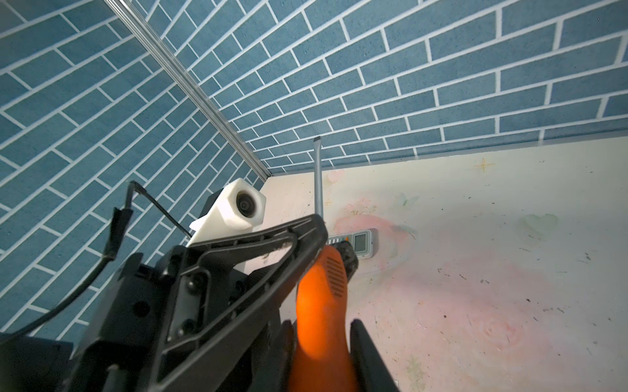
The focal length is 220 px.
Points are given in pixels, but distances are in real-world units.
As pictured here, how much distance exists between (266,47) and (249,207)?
0.467 metres

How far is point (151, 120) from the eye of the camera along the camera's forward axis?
598 millimetres

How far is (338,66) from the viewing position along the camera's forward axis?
455 millimetres

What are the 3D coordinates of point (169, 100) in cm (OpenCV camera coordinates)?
(-42.9, -28.2, 63.1)

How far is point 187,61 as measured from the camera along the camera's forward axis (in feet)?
2.003

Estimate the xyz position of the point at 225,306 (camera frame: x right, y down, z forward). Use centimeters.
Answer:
(-4.3, 4.3, 10.1)

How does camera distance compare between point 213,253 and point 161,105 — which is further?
point 161,105

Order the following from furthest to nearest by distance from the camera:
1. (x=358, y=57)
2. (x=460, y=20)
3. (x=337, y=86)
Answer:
(x=337, y=86) → (x=358, y=57) → (x=460, y=20)

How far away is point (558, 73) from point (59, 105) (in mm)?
917

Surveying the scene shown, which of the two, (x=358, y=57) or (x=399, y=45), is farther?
(x=358, y=57)

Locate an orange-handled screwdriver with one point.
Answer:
(323,288)

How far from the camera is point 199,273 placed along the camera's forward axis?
10.4 centimetres

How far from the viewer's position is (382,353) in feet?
1.021

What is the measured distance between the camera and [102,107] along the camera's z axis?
52.4 centimetres

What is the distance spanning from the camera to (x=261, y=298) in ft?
0.289

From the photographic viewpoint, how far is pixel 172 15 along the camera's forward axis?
0.522 m

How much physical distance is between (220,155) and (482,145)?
73.1cm

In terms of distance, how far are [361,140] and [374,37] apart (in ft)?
0.724
